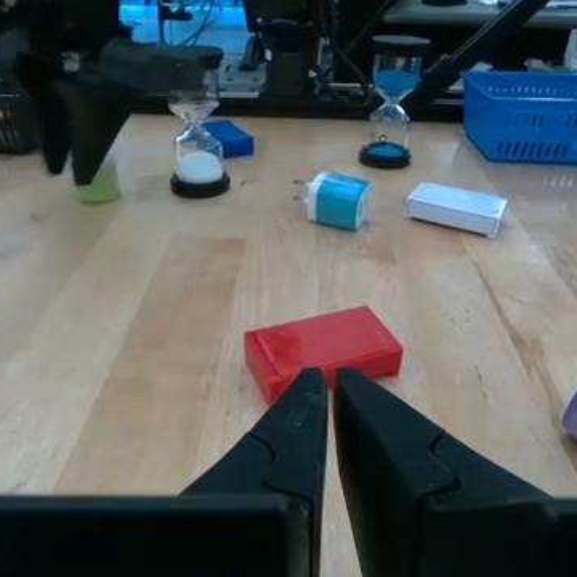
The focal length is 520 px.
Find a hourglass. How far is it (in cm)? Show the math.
Pixel: (403, 50)
Opposite edges: (386, 167), (401, 36)
Size in pixels = sqrt((401 - 386)^2 + (167 - 36)^2) = 132 px
Physical size: about 10.0 cm
Distance = focal length * physical size / size in pixels = 520 * 10.0 / 132 = 39.4 cm
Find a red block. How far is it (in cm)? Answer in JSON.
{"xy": [330, 342], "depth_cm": 22.4}
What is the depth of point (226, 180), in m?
0.398
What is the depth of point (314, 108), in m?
0.565
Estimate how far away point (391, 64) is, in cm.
41.0
